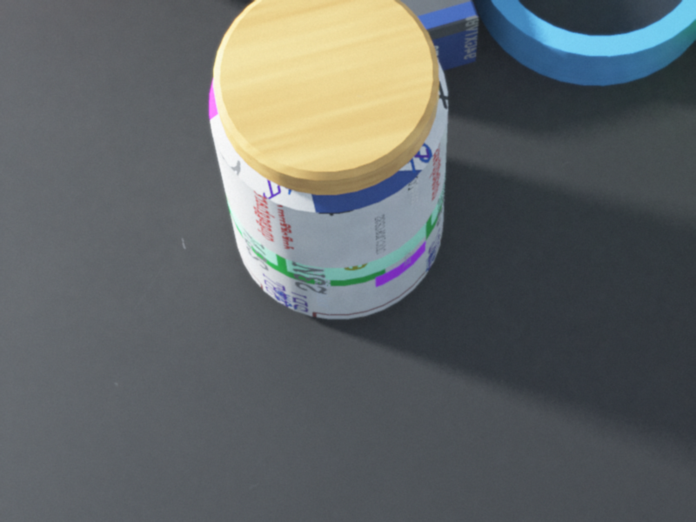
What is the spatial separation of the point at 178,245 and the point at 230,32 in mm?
128

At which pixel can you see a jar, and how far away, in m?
(332, 150), 0.577 m

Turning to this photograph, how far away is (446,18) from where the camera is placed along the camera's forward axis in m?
0.69

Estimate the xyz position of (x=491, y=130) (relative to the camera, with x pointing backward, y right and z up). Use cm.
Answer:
(-71.4, 5.2, 4.8)

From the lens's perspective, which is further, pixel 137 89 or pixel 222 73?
pixel 137 89

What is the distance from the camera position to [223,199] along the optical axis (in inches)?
27.86

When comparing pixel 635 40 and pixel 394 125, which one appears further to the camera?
pixel 635 40

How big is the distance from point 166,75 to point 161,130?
2.3 cm

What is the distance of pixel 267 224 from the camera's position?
616mm

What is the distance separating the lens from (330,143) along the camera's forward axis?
578 millimetres

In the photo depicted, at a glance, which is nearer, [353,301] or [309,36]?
[309,36]

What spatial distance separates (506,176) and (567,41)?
2.09 inches

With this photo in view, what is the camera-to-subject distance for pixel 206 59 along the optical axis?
72.8 cm

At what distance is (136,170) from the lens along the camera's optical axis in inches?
28.06

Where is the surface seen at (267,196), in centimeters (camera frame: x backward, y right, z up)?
(-59.4, -2.4, 2.0)

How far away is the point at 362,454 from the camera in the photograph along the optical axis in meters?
0.67

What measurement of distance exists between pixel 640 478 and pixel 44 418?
207 mm

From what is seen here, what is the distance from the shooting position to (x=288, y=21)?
1.946 feet
